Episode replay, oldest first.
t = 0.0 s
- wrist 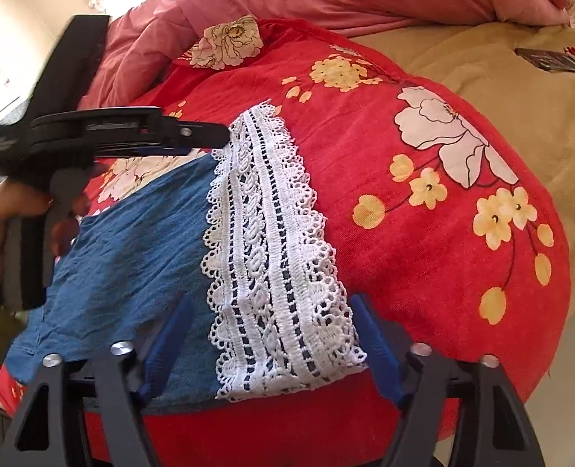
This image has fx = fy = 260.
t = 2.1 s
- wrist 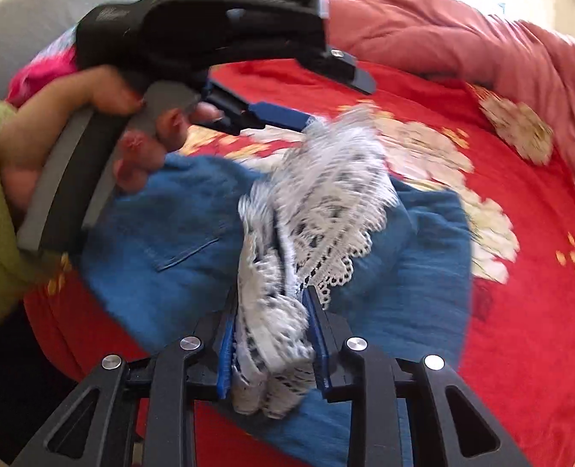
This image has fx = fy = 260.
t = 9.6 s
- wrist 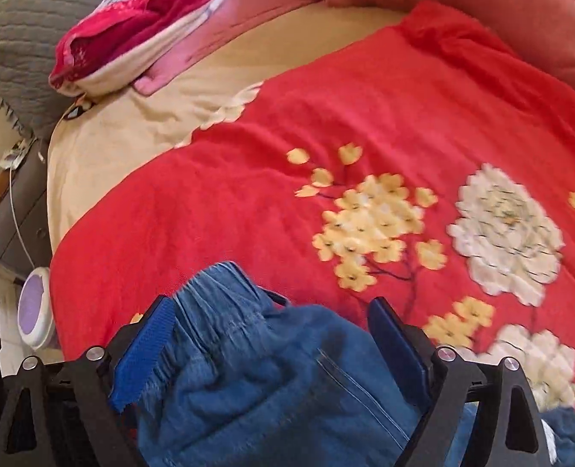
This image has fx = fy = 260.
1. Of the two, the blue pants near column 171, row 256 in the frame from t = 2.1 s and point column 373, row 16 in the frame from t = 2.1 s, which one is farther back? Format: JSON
{"estimate": "point column 373, row 16 in the frame from t = 2.1 s"}
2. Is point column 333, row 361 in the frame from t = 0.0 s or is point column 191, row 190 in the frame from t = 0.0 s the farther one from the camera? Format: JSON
{"estimate": "point column 191, row 190 in the frame from t = 0.0 s"}
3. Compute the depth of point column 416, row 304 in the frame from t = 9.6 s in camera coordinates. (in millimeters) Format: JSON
{"estimate_mm": 144}
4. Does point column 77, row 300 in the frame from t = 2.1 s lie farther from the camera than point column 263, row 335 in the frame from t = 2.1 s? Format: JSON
{"estimate": true}
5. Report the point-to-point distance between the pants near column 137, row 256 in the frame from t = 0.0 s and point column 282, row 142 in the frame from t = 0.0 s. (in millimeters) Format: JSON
{"estimate_mm": 141}
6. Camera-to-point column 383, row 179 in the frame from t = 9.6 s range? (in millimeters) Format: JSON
{"estimate_mm": 184}
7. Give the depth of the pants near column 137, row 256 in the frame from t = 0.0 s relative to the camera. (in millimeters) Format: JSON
{"estimate_mm": 183}
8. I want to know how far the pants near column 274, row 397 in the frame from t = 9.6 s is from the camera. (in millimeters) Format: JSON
{"estimate_mm": 98}
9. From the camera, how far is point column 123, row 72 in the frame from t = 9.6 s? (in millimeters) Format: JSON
{"estimate_mm": 355}
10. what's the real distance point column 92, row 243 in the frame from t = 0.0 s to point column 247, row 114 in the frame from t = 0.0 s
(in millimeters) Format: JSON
{"estimate_mm": 225}
